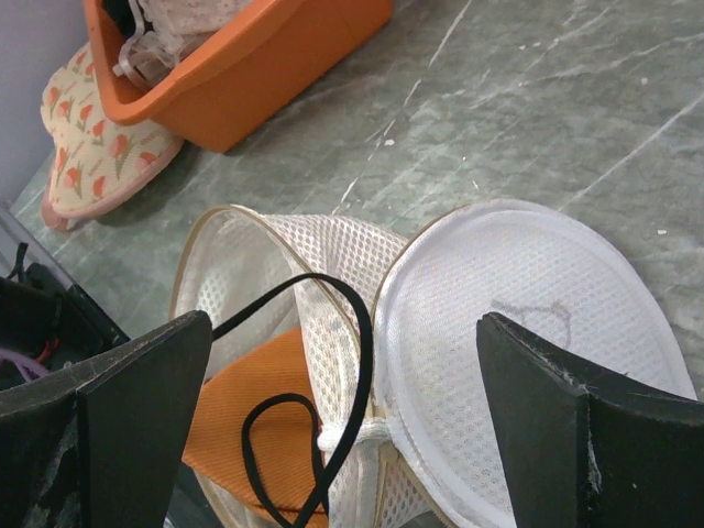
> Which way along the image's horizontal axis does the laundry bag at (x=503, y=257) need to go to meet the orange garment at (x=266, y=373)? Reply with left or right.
Left.
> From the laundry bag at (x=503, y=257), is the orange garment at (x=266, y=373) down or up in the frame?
Down.
